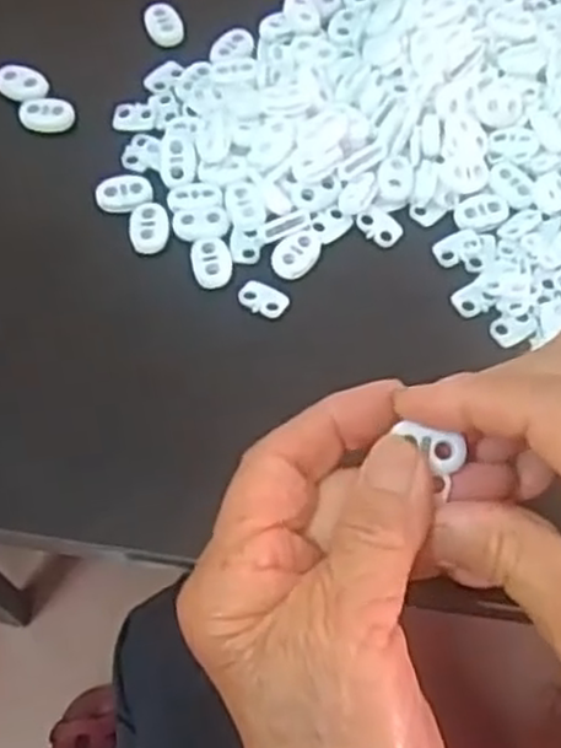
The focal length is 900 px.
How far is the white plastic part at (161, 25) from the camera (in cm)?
40.1
